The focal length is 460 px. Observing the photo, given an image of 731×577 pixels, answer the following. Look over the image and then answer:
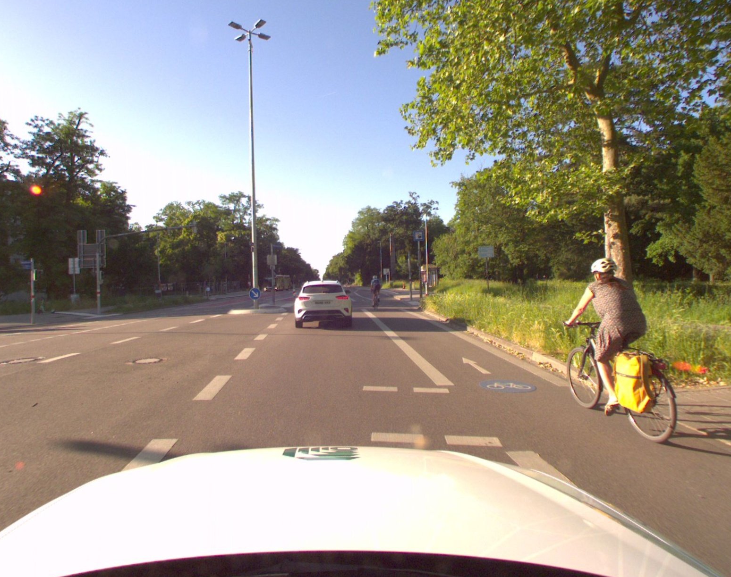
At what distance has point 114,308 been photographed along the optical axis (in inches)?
1238

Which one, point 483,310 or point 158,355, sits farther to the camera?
point 483,310

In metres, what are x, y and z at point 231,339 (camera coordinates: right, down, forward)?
(-3.51, 1.29, 11.51)

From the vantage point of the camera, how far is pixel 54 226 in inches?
1363

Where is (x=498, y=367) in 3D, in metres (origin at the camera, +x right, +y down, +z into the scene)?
(2.16, 1.29, 8.00)

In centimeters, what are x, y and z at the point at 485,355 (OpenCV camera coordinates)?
(224, 126, 925)

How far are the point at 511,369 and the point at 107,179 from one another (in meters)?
55.7

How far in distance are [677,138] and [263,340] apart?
1047 cm

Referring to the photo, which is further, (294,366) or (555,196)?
(555,196)

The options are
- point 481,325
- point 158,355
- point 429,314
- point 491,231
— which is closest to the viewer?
point 158,355

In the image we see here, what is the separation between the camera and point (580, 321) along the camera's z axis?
544 cm

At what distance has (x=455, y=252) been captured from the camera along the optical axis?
70.9m

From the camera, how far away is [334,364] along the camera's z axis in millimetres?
8009

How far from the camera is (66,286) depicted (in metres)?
37.1

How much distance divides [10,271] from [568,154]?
130ft

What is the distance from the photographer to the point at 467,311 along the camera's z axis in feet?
50.8

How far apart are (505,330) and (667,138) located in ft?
19.2

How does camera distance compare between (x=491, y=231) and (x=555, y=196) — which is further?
(x=491, y=231)

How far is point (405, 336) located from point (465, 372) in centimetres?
439

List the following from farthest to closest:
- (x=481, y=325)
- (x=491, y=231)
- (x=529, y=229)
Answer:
(x=529, y=229) → (x=491, y=231) → (x=481, y=325)

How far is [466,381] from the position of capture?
6.93m

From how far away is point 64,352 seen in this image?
9.59 m

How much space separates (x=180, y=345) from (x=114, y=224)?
158 ft
